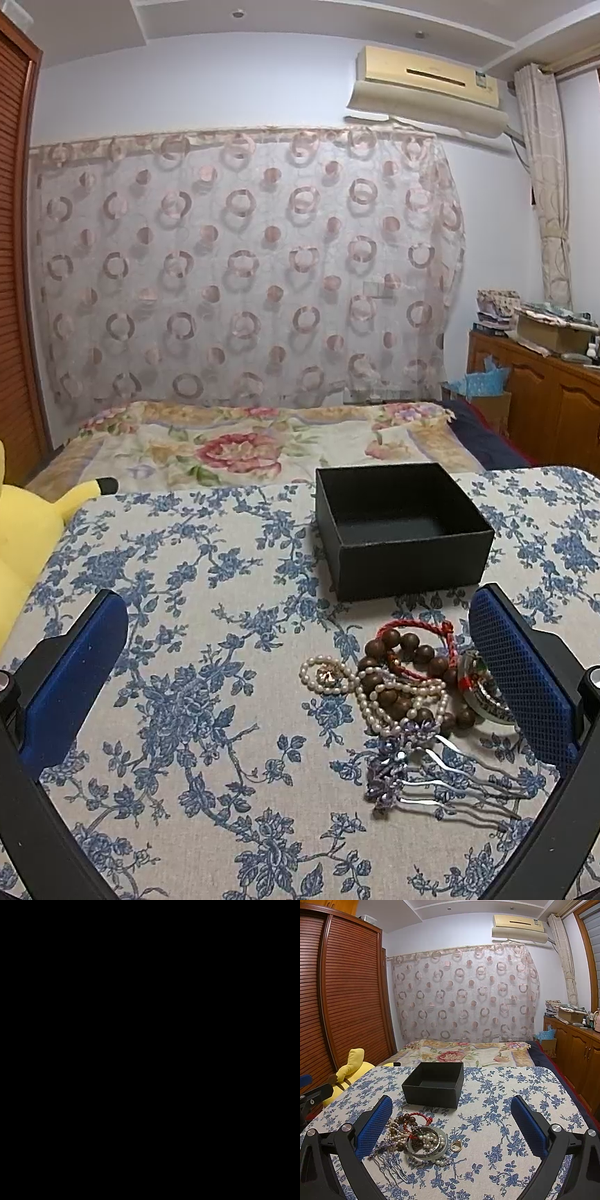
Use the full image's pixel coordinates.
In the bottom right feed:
Judging by depth only, is pixel (381, 1113) nearer to the viewer than pixel (412, 945)? True or false? Answer: True
How much more depth does pixel (511, 991) have than pixel (469, 1076)? Answer in a sentence. Answer: With pixel (469, 1076) set to zero depth, pixel (511, 991) sits at 147.6 cm.
Pixel (563, 1046) or pixel (347, 1083): which one is nearer the camera? Answer in a sentence. Answer: Comparing how far pixel (563, 1046) and pixel (347, 1083) are from the camera, the nearer is pixel (347, 1083).
what depth is pixel (512, 1124) at
Answer in a sentence. Answer: Pixel (512, 1124) has a depth from the camera of 24.4 cm.
What distance is there between pixel (347, 1083) and pixel (512, 1124)? Answer in a sentence. Answer: Pixel (347, 1083) and pixel (512, 1124) sit about 76.1 cm from each other.
How far do you reckon pixel (469, 1076) is from pixel (412, 945)? Answer in a sentence. Answer: Measured in 3D, the distance from pixel (469, 1076) to pixel (412, 945) is 247.6 cm.
